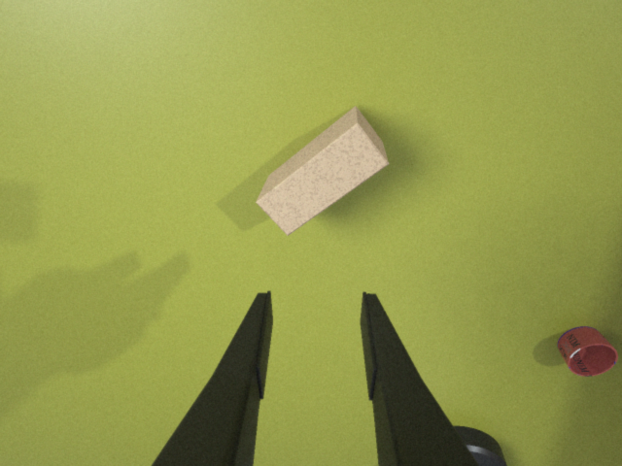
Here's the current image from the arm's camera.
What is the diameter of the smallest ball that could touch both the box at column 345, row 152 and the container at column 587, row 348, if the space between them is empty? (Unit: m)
0.193
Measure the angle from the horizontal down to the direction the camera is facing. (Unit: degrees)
61
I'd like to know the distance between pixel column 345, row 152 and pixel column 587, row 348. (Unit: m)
0.235
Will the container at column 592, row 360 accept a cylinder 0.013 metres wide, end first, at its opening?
Yes
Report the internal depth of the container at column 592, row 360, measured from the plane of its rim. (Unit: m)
0.014
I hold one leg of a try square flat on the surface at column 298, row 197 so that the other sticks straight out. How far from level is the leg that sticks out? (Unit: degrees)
90
